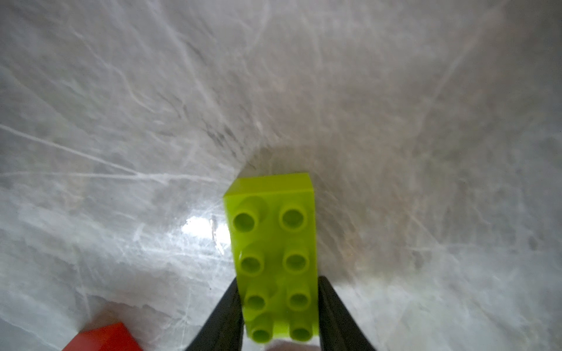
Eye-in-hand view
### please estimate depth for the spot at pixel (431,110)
Around 76 mm

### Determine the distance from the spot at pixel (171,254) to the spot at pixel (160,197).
Around 29 mm

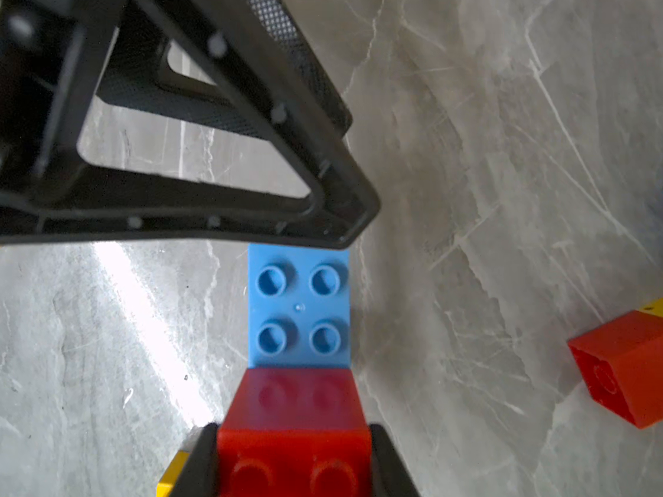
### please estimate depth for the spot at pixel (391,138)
Around 219 mm

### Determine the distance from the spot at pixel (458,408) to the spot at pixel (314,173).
Around 187 mm

